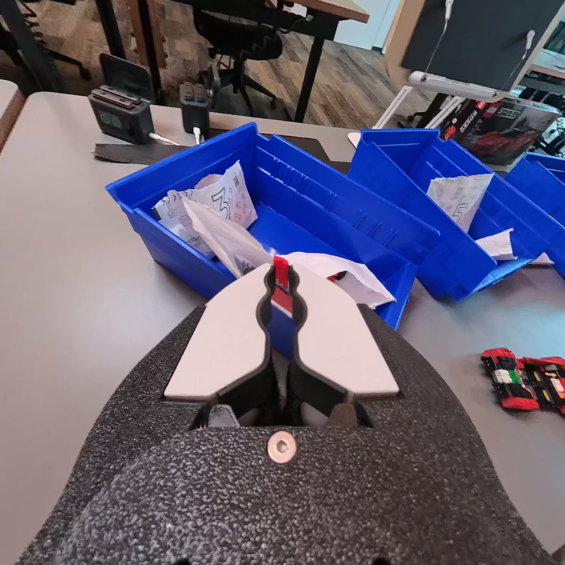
800 mm — is pixel [450, 43] closer than that to the camera? (Y/N) Y
How far away does pixel [45, 147] sit from the point where this was shot? 347 mm or so.
If you measured from the camera, would pixel [153, 107] or pixel [404, 230] be closer? Looks like pixel [404, 230].
Which object lies further away from the lens, pixel [365, 230] or pixel [267, 72]? Pixel [267, 72] is further.
How far off is pixel [393, 260] from whoever took this picture? Somewhere near 327 mm.
